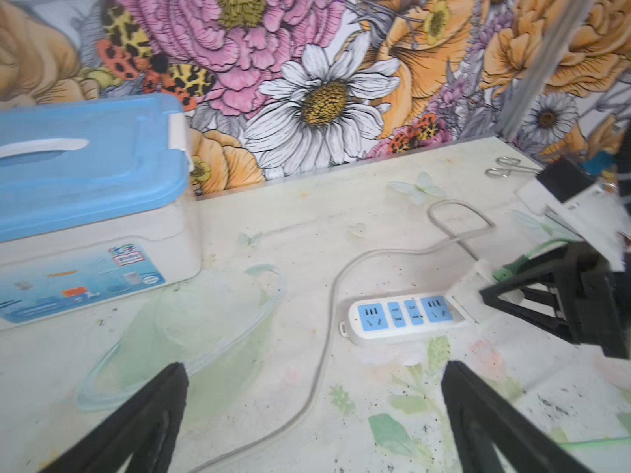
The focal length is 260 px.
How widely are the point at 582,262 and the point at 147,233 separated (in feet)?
1.413

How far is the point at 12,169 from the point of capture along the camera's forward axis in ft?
0.958

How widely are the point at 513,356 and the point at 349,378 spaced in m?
0.223

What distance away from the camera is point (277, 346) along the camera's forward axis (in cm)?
35.2

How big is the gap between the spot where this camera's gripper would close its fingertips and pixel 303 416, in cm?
25.1

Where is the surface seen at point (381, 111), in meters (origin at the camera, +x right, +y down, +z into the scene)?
(0.150, -0.268, 0.597)

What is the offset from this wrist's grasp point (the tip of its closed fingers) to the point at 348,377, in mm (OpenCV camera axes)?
(39, 114, 235)

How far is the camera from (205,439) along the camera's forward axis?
28.9 cm

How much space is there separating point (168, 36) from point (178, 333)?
1.316 ft

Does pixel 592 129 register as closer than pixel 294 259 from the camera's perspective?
No

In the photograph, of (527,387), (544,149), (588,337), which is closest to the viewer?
(588,337)

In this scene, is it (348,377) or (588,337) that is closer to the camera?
(588,337)

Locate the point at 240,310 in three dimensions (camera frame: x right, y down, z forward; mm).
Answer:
(-107, 98, 384)

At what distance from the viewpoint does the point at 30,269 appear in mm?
296

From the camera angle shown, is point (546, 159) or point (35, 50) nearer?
point (35, 50)

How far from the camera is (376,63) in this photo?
20.43 inches

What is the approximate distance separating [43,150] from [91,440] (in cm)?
39.6

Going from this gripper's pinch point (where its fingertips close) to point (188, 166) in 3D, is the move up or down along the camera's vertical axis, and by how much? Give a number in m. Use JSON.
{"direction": "up", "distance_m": 0.128}

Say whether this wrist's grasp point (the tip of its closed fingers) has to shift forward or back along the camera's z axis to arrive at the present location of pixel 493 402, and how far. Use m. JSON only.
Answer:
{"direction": "back", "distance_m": 0.021}

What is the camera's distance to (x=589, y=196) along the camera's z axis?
0.692 feet

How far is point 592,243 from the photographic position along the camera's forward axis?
213 mm

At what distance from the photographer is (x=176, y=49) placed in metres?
0.401

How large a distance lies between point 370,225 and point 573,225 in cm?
30.1

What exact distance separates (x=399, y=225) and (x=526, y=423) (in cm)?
44.7

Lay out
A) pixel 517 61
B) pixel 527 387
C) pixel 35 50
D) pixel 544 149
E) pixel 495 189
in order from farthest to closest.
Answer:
pixel 544 149, pixel 517 61, pixel 495 189, pixel 35 50, pixel 527 387

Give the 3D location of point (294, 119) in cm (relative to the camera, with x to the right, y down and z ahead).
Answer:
(-4.4, -22.2, 53.4)

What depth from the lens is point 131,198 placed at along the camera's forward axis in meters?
0.267
